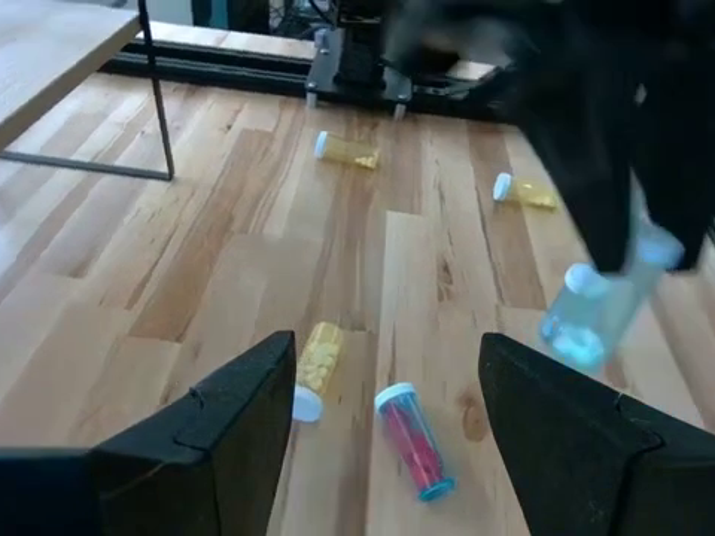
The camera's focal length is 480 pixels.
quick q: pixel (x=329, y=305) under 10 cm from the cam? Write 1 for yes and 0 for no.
0
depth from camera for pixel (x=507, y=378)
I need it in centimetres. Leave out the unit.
9
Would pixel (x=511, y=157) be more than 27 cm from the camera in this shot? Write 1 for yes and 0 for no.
1
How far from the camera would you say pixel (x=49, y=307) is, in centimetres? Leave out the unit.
33
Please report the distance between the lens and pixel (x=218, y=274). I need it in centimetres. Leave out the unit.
37
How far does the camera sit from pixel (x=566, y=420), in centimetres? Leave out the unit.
7
